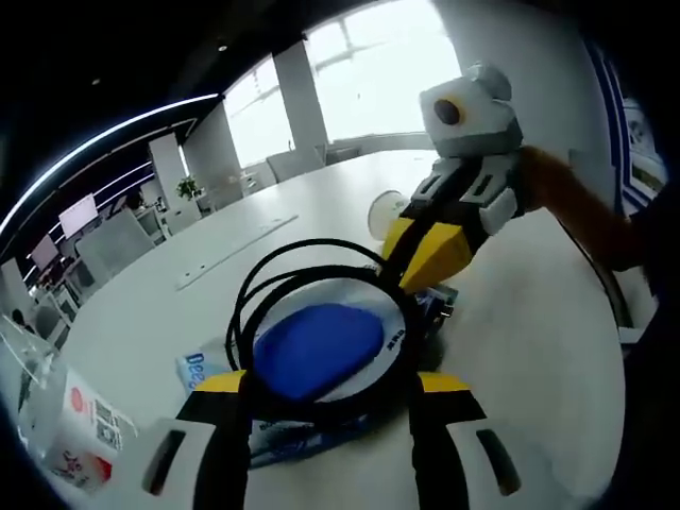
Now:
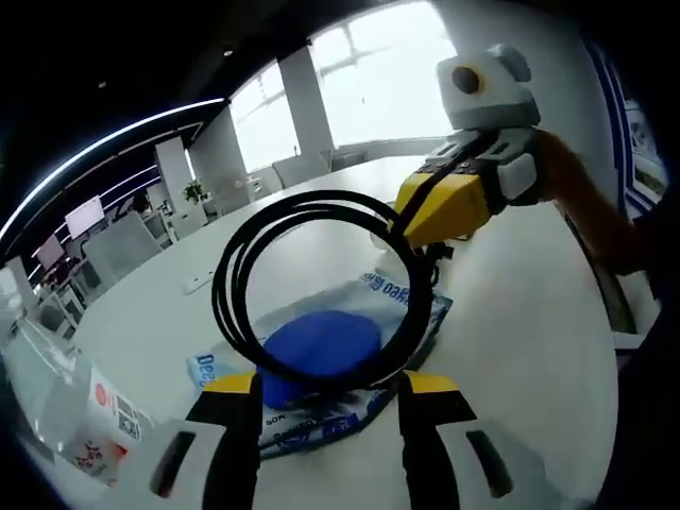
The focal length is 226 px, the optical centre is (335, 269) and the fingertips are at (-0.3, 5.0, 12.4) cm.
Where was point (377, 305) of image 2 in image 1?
[378, 298]
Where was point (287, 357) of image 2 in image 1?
[281, 357]
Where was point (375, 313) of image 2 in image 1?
[376, 305]
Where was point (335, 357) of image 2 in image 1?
[333, 354]
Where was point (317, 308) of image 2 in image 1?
[314, 302]
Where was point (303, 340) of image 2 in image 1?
[299, 338]
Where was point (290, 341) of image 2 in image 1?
[286, 339]
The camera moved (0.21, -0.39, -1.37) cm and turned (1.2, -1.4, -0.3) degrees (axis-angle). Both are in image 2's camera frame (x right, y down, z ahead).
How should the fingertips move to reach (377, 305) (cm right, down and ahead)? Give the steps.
Match in image 1: (378, 298)
Lens distortion: small
Without the rotation = (378, 298) rotated by (-1.2, 1.4, 0.3) degrees = (384, 303)
Disparity in x = 384 − 377 = 7 px, too small to triangulate
Depth by eye ≈ 20.3 cm
Right of the camera = (x − centre x) × depth / focal length = (377 − 335) × 20.3 / 226 = 3.8 cm
Down from the camera = (y − centre y) × depth / focal length = (305 − 269) × 20.3 / 226 = 3.2 cm
From the fingertips = (right, down, depth) − fingertips = (3.8, 3.2, 20.3) − (-0.3, 5.0, 12.4) = (4.1, -1.8, 7.9) cm
Between the fingers? no
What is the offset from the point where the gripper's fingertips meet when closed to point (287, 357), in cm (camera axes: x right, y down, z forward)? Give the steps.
Match in image 1: (281, 357)
Lens distortion: small
Without the rotation = (281, 357) rotated by (-1.2, 1.4, 0.3) degrees = (286, 362)
Disparity in y = 362 − 357 = 5 px, too small to triangulate
Depth by eye ≈ 17.0 cm
Right of the camera ≈ -3.9 cm
Down from the camera ≈ 7.1 cm
From the fingertips = (right, down, depth) − fingertips = (-3.9, 7.1, 17.0) − (-0.3, 5.0, 12.4) = (-3.6, 2.1, 4.6) cm
Between the fingers? no
